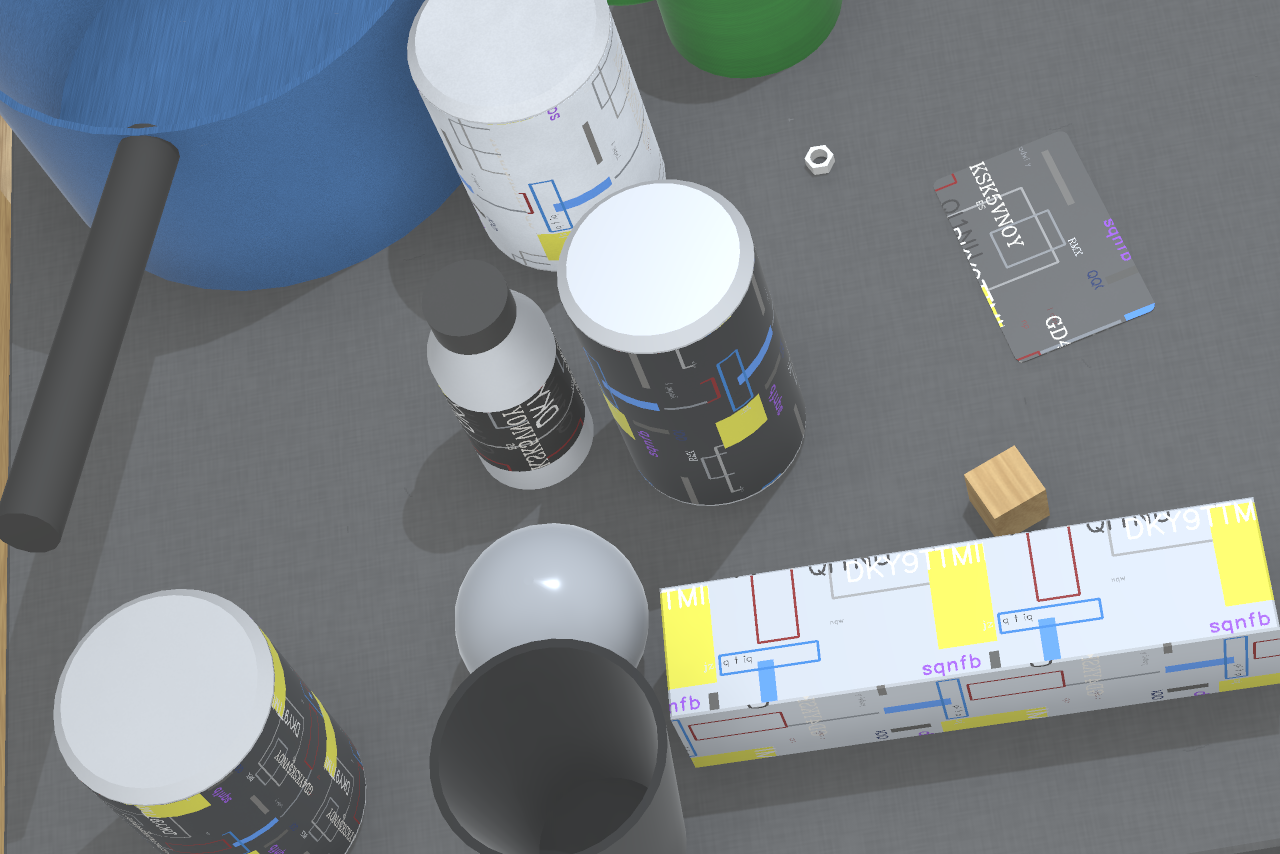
Tell me how far into the scene the nut near column 819, row 153 sits, measured from the camera. Give it in cm. -> Depth: 103.9cm.
Tell me how far into the scene pixel column 953, row 60 sits, measured from the camera. Give it in cm. -> Depth: 104.8cm.
Tell me how far into the scene the box near column 971, row 634 sits, measured from the camera. Give it in cm. -> Depth: 88.6cm.
Tell me how far into the scene the bottle near column 505, row 377 sits, measured from the camera. Give it in cm. -> Depth: 93.2cm.
Tell me how far into the scene the card near column 1043, row 247 sits, measured from the camera. Give it in cm. -> Depth: 100.1cm.
Tell me how far into the scene pixel column 413, row 488 sits, measured from the camera. Give it in cm. -> Depth: 100.9cm.
